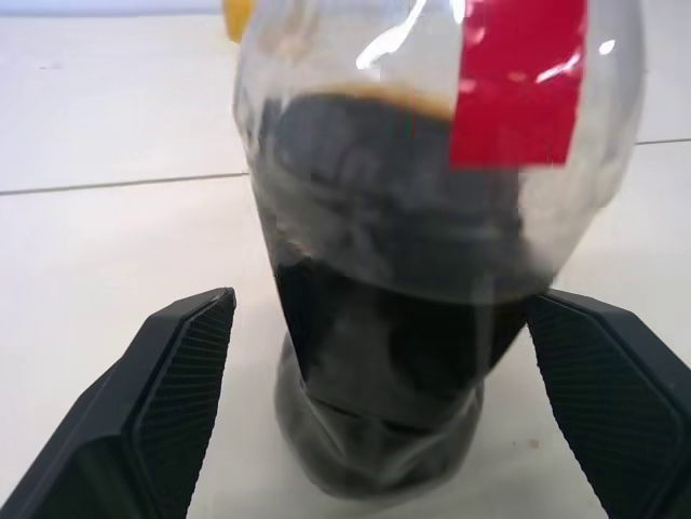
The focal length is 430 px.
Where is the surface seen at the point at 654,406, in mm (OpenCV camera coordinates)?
(46, 21, 61)

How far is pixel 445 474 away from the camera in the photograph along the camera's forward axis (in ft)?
0.325

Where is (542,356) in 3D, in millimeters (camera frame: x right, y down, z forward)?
(42, 20, 89)

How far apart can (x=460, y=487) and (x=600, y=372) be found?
4.6cm

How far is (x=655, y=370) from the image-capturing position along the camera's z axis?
64mm

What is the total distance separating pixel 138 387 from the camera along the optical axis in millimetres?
61

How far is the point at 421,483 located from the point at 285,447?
0.034 metres

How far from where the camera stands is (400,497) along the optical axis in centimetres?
9.9

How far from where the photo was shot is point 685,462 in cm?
5.8

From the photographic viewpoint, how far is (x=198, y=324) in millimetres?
79

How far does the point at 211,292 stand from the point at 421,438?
5.6 cm

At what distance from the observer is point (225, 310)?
0.311ft

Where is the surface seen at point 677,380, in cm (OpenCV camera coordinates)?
(4.9, 1.7, 6.2)

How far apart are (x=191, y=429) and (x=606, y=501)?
7.0 cm

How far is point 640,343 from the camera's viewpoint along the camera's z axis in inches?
2.72

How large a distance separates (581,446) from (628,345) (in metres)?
0.021

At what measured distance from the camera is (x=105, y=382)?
0.205ft
